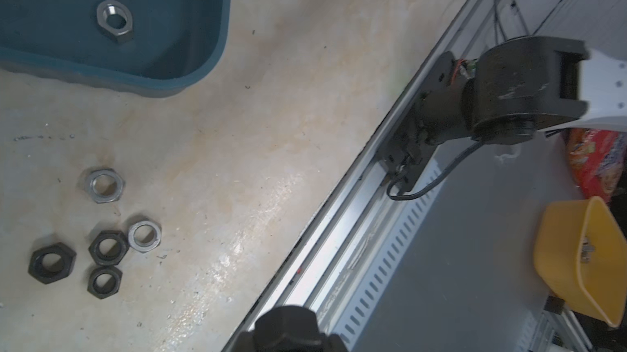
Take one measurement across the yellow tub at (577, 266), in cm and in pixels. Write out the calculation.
Physical size ~ 20.2 cm
Opposite edges: (573, 310), (593, 196)
Apparent size = sqrt((593 - 573)**2 + (310 - 196)**2) = 116 px
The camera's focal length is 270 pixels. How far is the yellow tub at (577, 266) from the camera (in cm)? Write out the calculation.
Distance from the camera = focal length * physical size / apparent size = 270 * 20.2 / 116 = 47.0 cm
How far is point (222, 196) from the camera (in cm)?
25.5
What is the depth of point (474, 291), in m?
0.433
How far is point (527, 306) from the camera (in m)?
0.510
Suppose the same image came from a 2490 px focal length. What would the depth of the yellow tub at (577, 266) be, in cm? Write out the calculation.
Distance from the camera = focal length * physical size / apparent size = 2490 * 20.2 / 116 = 433.6 cm
